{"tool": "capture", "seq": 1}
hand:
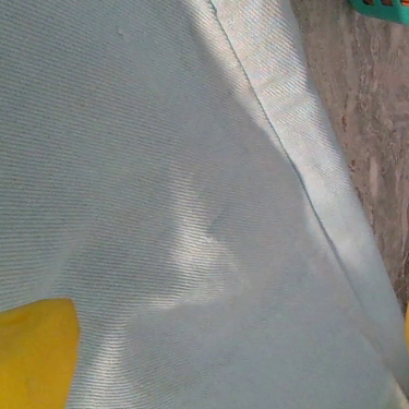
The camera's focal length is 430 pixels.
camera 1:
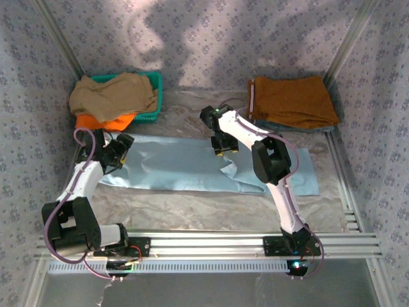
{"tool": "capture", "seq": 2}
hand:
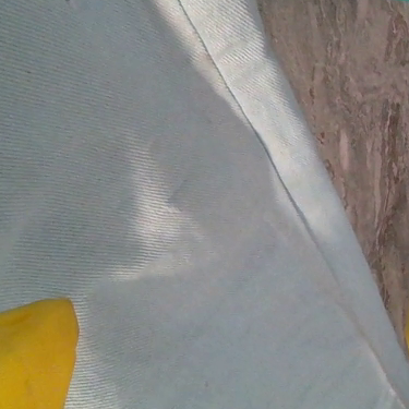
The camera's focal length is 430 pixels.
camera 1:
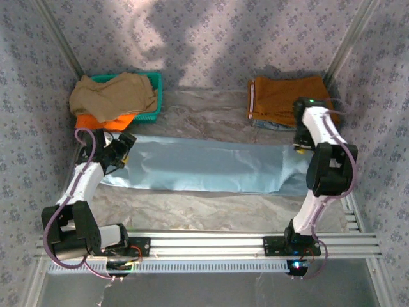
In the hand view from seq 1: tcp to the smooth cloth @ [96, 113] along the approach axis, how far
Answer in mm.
About 64 mm

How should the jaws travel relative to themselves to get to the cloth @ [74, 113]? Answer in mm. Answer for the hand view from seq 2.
56 mm left / 22 mm up / 69 mm forward

